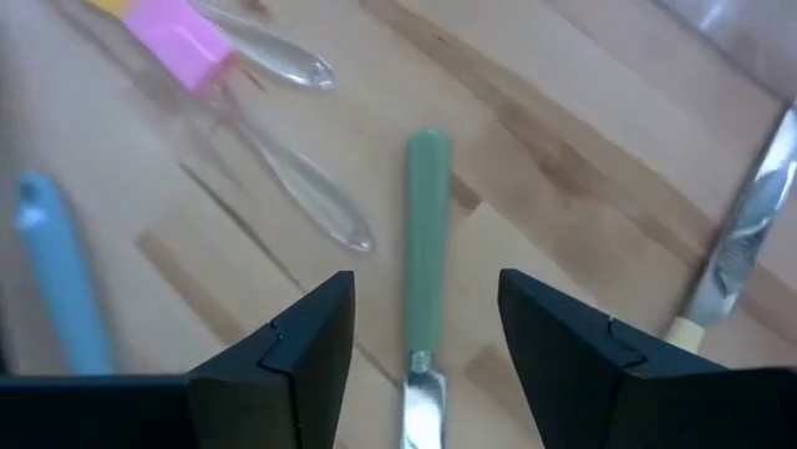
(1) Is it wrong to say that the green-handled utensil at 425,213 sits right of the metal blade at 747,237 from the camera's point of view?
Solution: yes
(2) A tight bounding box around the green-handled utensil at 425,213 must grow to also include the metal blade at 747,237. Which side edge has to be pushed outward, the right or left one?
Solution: right
